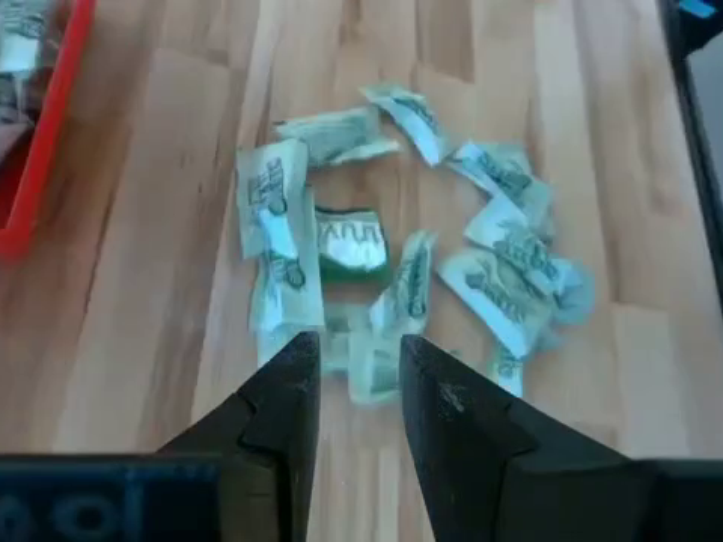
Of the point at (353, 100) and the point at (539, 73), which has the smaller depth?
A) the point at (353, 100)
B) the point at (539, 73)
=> A)
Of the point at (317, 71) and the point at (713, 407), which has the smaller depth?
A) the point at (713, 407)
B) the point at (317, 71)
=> B)
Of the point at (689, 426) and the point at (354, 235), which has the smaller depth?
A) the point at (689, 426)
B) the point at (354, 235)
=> B)
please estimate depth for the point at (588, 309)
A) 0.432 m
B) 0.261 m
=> B)
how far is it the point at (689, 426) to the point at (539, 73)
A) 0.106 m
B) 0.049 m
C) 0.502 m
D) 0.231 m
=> D)
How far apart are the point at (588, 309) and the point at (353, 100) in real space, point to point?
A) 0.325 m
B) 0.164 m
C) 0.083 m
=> B)
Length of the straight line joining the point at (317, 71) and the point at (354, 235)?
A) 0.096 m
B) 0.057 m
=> A)
